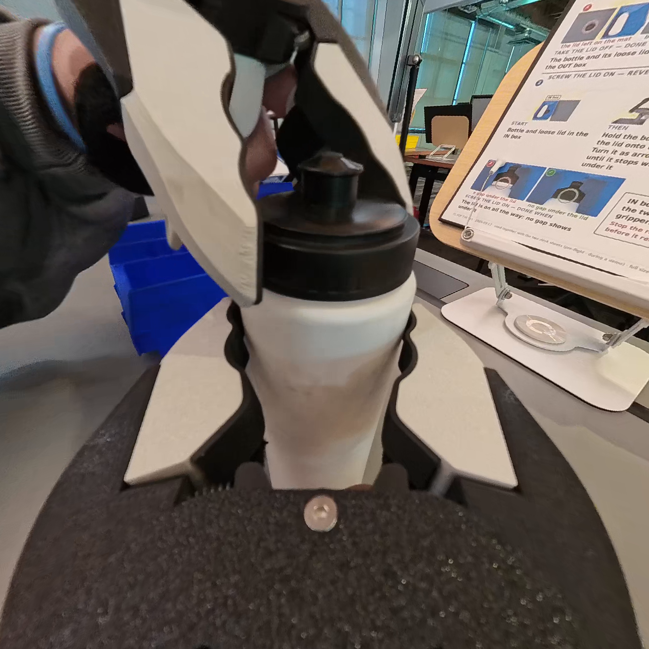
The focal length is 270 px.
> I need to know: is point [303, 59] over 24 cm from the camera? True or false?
false
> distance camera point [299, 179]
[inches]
5.8 in
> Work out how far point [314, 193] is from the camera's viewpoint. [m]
0.087 m
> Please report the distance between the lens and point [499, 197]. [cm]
30.8 cm
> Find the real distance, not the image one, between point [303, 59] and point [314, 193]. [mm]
77 mm
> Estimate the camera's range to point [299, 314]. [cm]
8.6 cm
